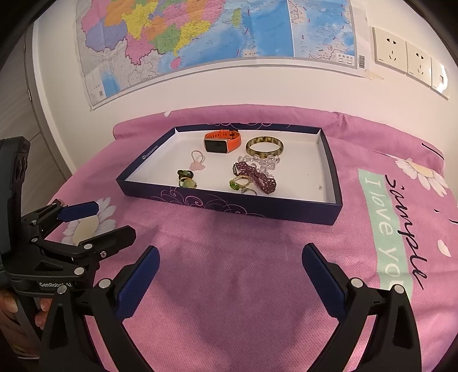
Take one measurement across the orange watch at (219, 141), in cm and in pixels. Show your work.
Actual size ≈ 6.2 cm
Edges: (203, 141), (240, 141)
Size in pixels = 240 - 203 = 37 px
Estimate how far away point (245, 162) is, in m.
0.25
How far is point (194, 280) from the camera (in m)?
0.14
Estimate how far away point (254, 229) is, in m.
0.17
